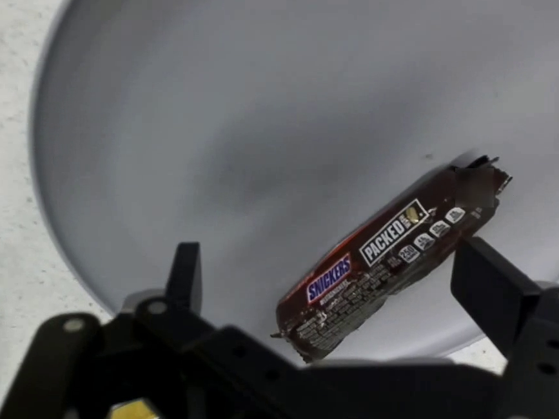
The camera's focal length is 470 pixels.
(1) Next, the distance between point (248, 65) and the candy bar near (389, 256). (Unit: centimeters)
Solution: 11 centimetres
(2) checking depth order, point (411, 288) or the candy bar near (389, 256) nearer the camera?
Solution: The candy bar near (389, 256)
(3) How far into the scene is point (248, 65), counting from the camera? (Unit: centimeters)
Solution: 19 centimetres
(4) How much farther from the viewer is point (336, 190) than point (3, 78)? (Unit: centimeters)
Solution: 4 centimetres
(5) Distance from camera to point (503, 27): does it exceed 10 centimetres? (Y/N)
Solution: Y
(6) Report the point-to-point distance between point (494, 102) and point (3, 78). (Unit: centimeters)
Solution: 21 centimetres
